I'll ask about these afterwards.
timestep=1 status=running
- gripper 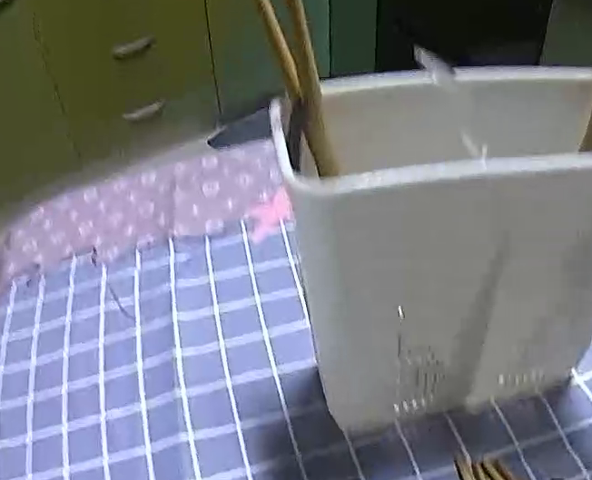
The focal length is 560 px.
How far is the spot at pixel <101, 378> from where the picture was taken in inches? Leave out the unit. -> 12.5
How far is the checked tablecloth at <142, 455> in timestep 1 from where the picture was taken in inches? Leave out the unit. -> 10.8
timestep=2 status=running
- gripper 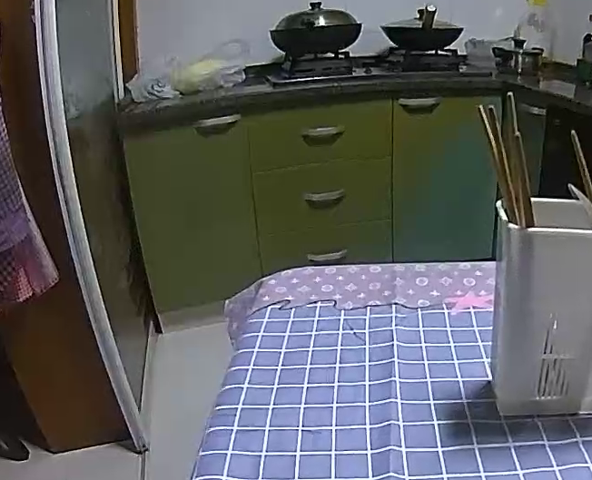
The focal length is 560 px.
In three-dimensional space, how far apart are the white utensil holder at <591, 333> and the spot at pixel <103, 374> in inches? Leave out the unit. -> 51.4
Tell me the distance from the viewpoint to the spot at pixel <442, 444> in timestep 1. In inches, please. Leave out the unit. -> 10.1
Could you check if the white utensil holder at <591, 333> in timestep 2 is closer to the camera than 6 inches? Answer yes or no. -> No.
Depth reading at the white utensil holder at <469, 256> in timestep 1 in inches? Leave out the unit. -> 7.3
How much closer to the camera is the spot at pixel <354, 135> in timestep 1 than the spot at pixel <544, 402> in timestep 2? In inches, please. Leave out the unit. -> 6.5
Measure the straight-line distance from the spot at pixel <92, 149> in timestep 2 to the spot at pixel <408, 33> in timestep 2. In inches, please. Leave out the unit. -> 45.3
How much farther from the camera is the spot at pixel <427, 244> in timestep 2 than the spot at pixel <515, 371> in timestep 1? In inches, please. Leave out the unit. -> 70.0
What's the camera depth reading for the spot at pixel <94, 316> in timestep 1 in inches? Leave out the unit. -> 13.9
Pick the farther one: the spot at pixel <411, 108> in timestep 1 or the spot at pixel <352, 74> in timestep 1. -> spot at pixel <352, 74> in timestep 1
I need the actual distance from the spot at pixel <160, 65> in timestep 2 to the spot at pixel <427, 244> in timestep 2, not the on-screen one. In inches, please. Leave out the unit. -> 46.7
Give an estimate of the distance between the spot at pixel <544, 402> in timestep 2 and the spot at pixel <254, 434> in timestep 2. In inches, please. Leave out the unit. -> 8.9
